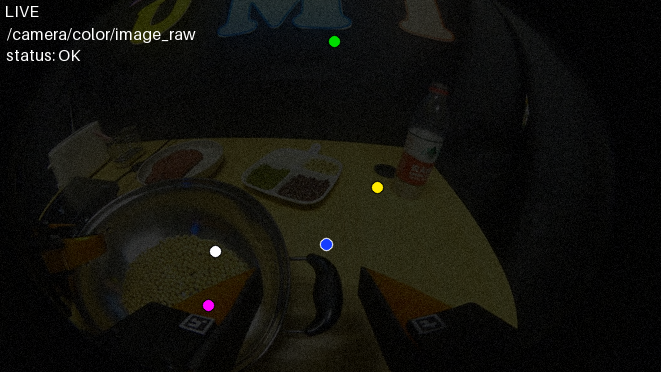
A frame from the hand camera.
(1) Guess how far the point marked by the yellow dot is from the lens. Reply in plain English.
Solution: About 0.379 meters.
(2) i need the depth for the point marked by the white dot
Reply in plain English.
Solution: Around 0.204 meters.
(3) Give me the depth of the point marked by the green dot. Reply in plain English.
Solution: Approximately 0.386 meters.
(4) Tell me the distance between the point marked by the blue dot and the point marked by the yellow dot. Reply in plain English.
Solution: About 0.179 meters, straight-line.
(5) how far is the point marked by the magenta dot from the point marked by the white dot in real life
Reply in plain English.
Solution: 0.147 meters or so.
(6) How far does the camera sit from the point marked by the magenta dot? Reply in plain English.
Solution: Roughly 0.077 meters from the viewpoint.
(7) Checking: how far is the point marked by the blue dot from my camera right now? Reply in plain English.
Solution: Looks like 0.252 meters.
